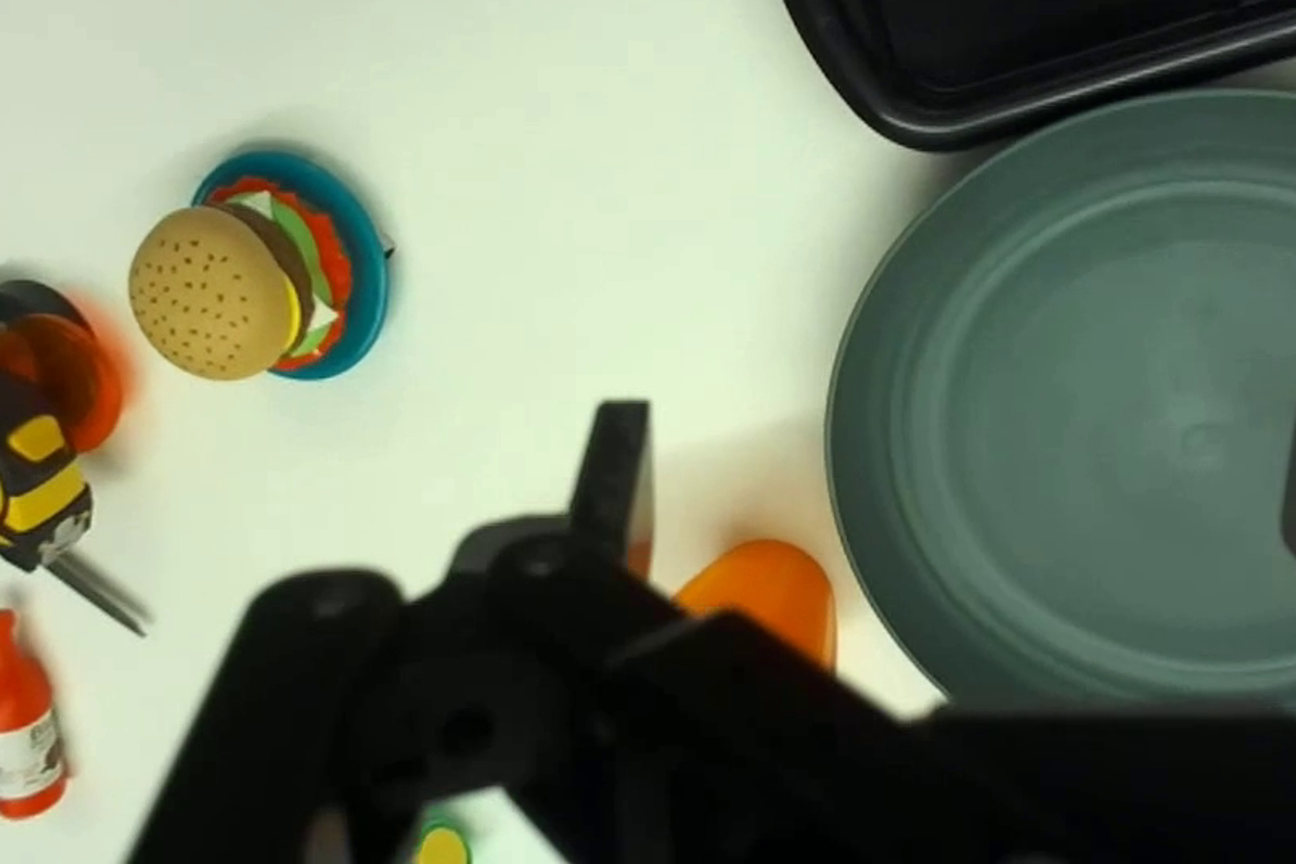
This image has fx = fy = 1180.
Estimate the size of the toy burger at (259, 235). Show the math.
True span ≈ 9.2 cm
Opposite edges: (259, 152), (259, 374)
Span in pixels = 374 − 152 = 222 px
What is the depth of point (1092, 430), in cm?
41.9
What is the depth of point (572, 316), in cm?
46.7
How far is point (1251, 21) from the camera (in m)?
0.35
